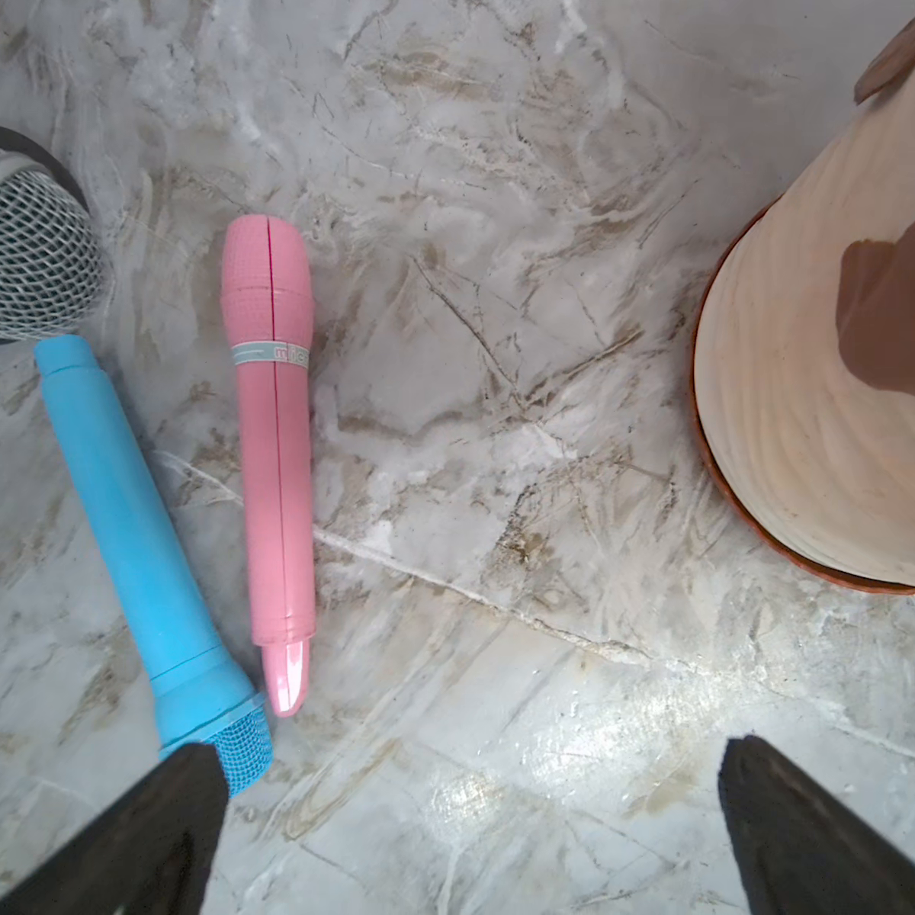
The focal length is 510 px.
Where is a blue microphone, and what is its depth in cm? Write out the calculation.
Position in the image: (207, 700)
Opposite edges: (86, 344), (234, 794)
Size in pixels = sqrt((234 - 86)**2 + (794 - 344)**2) = 474 px
Actual size ~ 22.9 cm
Depth = focal length * actual size / size in pixels = 510 * 22.9 / 474 = 24.6 cm
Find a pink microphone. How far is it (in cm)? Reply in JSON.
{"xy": [268, 303], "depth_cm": 25.1}
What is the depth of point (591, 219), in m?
0.30
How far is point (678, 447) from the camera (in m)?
0.29
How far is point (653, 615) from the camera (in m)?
0.29
